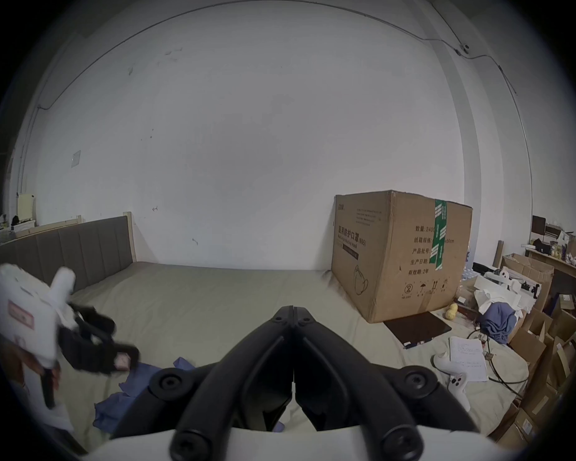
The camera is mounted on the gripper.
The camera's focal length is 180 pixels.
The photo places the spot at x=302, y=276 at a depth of 1.05 metres.
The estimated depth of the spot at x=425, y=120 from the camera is 1.02 metres.
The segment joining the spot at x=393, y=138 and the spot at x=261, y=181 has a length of 1.02 metres.
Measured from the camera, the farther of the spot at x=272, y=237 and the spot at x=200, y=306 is the spot at x=272, y=237.
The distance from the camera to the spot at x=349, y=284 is 0.82 metres.
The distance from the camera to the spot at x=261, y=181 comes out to 1.07 metres.
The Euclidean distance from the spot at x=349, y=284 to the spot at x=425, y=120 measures 1.51 metres.
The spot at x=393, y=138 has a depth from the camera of 1.05 metres.
